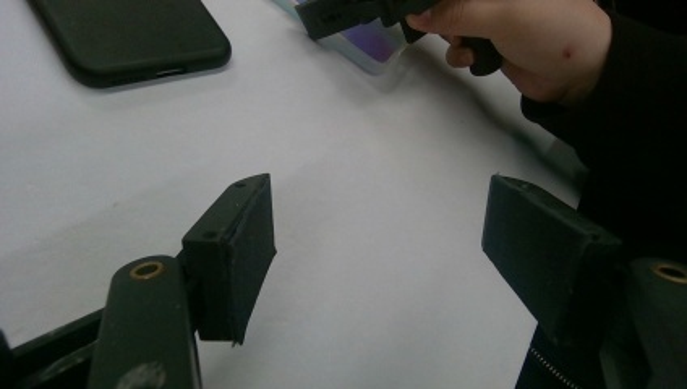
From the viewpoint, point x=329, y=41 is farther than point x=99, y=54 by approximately nine centimetres.
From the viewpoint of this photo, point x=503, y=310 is twenty centimetres away.
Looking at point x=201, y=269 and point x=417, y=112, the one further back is point x=417, y=112.
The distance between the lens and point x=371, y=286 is seventeen centimetres.
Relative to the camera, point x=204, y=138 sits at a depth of seventeen centimetres.
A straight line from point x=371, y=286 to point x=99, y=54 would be sixteen centimetres long.
